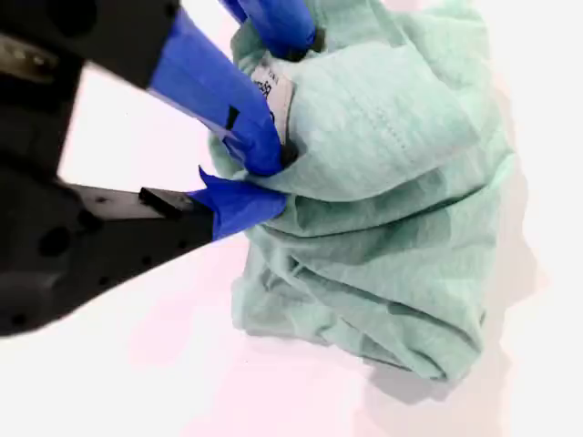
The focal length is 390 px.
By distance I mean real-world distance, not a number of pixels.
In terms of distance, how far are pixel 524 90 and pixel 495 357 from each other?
112 mm

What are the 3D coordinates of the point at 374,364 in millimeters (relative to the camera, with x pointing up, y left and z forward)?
(-71, -26, 167)

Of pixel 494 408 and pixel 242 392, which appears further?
pixel 242 392

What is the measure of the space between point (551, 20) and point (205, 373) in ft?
0.842

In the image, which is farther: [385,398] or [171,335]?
[171,335]

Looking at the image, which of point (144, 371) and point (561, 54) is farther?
point (144, 371)

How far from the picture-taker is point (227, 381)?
0.729 ft

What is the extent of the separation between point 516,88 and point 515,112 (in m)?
0.011

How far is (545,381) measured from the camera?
128 mm

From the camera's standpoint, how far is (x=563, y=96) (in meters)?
0.149

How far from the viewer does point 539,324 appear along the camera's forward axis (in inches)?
5.23

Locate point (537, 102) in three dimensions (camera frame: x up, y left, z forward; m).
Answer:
(0.046, -0.086, 0.153)

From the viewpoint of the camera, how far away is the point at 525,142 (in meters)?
0.152

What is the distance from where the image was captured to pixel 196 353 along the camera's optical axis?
0.803 ft

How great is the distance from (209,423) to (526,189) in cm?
20.8

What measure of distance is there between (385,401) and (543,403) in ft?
0.187

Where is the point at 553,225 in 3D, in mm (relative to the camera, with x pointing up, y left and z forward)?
(-6, -84, 139)

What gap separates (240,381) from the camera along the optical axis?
8.48 inches

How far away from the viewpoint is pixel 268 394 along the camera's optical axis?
0.657 feet

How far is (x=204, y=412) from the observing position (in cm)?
22.7

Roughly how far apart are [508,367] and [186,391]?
188mm
